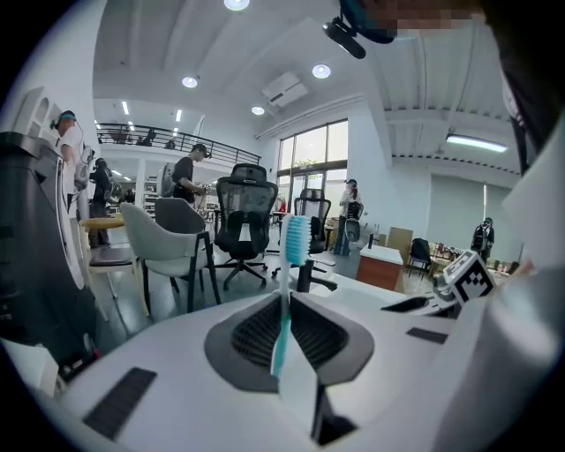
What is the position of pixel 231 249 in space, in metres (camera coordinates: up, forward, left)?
(-0.194, 1.085, 0.430)

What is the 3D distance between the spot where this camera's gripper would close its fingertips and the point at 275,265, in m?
1.792

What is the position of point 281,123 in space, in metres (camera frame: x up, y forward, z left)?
(4.215, 4.601, 0.042)

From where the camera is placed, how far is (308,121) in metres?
4.376

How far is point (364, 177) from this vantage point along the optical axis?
3250 millimetres

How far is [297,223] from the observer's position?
0.096 metres

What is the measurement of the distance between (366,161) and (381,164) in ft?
1.427

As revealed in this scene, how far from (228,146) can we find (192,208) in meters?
5.611

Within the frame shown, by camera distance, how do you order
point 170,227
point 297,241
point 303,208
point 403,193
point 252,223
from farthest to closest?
point 403,193, point 303,208, point 252,223, point 170,227, point 297,241

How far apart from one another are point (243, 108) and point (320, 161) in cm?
424.5

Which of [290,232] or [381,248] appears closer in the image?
[290,232]

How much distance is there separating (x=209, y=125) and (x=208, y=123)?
0.122 m

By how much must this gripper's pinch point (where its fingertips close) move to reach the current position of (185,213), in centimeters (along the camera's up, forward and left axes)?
(15.0, 71.3, 69.2)

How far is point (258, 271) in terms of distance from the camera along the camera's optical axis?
1.566 metres

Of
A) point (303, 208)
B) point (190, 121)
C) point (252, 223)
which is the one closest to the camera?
point (252, 223)

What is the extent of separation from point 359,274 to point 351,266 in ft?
3.446

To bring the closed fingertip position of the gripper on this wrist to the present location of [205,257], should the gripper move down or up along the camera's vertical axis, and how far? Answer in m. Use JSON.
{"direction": "down", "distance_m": 0.140}

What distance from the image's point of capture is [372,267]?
3.564ft

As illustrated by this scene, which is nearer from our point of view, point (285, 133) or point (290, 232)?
point (290, 232)

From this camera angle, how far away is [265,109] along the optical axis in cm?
427.6

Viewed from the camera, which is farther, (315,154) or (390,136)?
(315,154)

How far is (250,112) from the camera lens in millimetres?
4856

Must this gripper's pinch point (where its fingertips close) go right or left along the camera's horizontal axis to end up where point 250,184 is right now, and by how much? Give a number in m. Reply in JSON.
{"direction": "left", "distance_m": 0.261}

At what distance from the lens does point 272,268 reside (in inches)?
66.71

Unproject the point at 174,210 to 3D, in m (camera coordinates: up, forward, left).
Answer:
(0.116, 0.793, 0.768)

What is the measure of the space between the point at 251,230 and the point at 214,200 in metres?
4.662

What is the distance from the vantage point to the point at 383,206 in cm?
293.6
